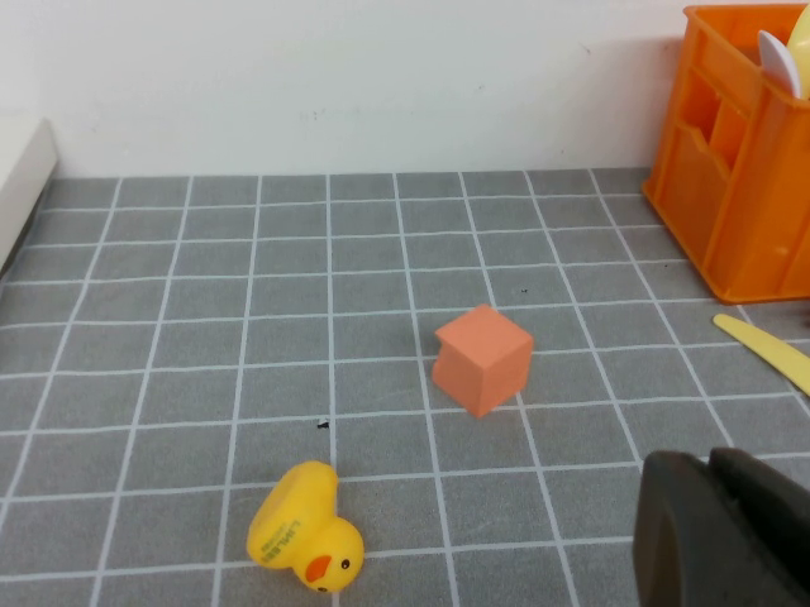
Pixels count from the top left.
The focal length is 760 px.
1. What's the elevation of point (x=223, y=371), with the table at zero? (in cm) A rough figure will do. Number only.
0
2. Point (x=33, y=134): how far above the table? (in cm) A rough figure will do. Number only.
5
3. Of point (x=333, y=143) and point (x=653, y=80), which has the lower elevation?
point (x=333, y=143)
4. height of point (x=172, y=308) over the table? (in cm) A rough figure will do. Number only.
0
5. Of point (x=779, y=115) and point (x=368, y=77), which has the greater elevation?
point (x=779, y=115)
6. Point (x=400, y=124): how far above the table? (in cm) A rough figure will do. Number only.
4
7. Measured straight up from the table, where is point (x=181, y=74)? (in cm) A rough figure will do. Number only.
8
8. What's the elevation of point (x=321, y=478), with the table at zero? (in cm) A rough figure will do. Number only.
4
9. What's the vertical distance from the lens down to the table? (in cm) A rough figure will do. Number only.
30
